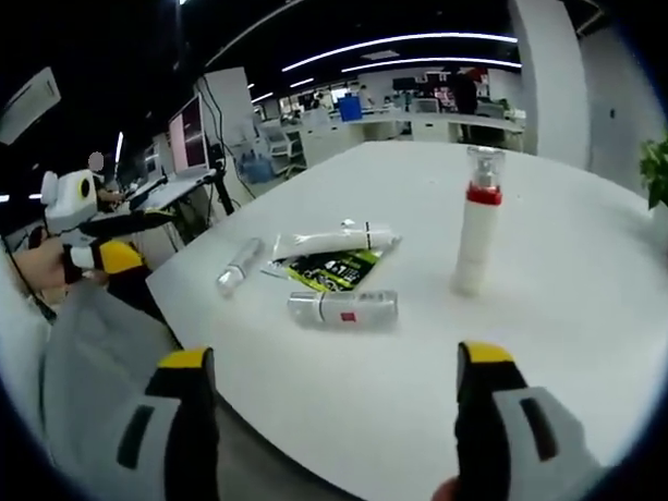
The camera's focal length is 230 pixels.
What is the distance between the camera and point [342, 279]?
0.309 metres
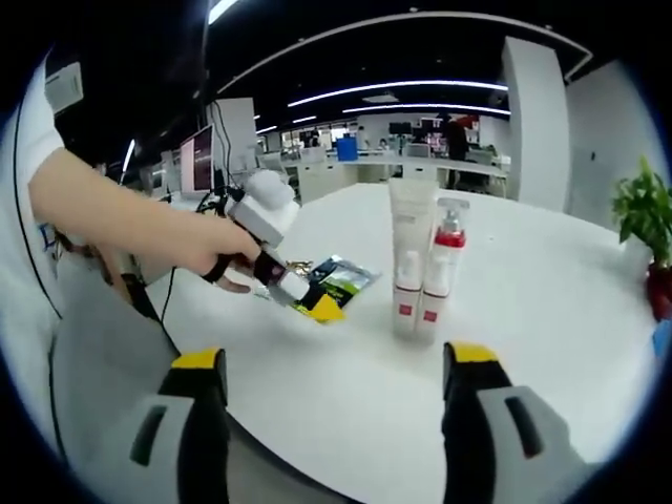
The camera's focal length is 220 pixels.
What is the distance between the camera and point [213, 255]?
0.202 metres
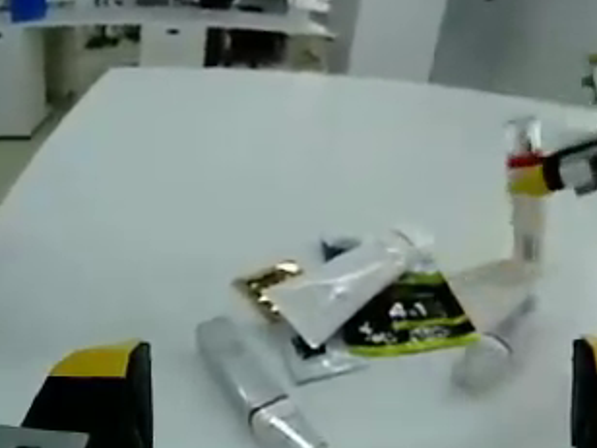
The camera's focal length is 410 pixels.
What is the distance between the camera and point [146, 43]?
2.090 metres
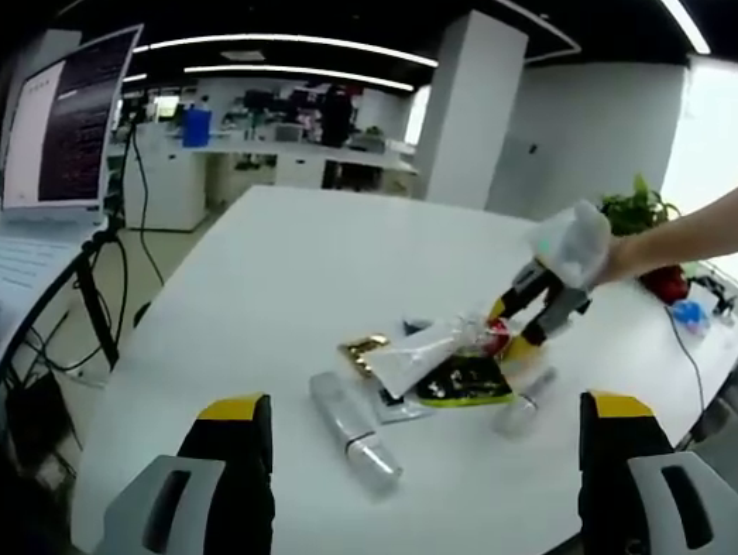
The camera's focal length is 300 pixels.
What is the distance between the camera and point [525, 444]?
0.243 metres
